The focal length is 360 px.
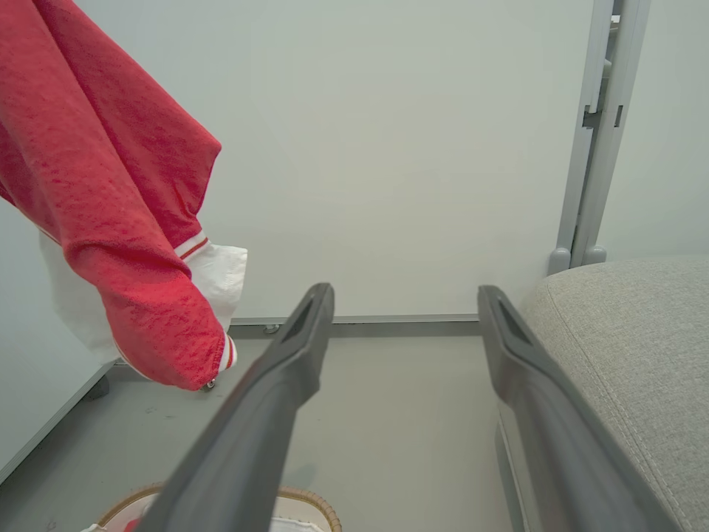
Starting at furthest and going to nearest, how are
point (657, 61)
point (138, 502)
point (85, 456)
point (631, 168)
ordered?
point (85, 456) > point (631, 168) > point (657, 61) > point (138, 502)

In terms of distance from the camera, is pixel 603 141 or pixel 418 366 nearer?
pixel 603 141

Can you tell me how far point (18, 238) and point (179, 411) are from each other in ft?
1.349

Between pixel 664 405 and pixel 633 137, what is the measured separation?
52.0cm

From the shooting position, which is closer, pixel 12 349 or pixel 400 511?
pixel 400 511

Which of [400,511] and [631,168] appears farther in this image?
[631,168]

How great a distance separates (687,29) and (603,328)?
0.523 metres

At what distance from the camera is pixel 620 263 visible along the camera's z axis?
0.410 m

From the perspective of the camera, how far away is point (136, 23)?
1.968 ft

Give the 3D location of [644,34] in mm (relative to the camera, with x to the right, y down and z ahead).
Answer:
(444, -358, 494)

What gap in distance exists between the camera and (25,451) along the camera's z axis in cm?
61.1

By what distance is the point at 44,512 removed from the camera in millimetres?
600

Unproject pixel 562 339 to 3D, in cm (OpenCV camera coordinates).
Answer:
(21.2, 7.5, 34.8)

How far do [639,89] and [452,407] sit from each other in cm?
63.3

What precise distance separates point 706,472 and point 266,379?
0.940 feet

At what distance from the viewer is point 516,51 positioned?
53.9 cm

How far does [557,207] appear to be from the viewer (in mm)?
641

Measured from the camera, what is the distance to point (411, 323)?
0.892 metres

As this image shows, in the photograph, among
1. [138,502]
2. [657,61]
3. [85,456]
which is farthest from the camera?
[85,456]

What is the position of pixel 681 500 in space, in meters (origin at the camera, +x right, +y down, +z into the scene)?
(0.201, 0.146, 0.195)

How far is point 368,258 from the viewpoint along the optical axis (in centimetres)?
74.8

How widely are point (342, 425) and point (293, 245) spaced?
362mm

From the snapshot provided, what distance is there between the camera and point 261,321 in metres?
0.870
